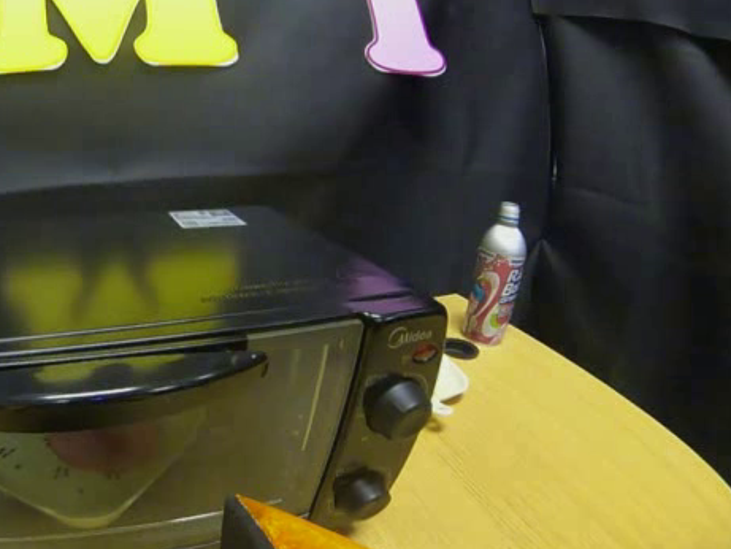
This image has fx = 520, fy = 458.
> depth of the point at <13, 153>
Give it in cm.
44.8 cm
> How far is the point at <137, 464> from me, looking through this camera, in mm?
187 mm
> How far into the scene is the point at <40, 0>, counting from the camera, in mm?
428 mm
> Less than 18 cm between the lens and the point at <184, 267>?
no
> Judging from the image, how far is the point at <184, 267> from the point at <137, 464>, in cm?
11.2 cm
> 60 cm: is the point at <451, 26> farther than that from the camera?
yes
